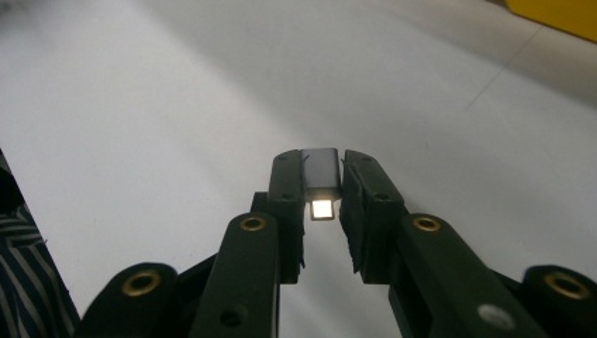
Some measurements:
**Find the small grey adapter. Give the pixel, then the depth in centimeters.**
x=320, y=179, 9.7 cm

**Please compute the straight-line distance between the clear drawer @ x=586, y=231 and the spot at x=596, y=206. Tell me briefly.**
I don't see any clear drawer in this image.

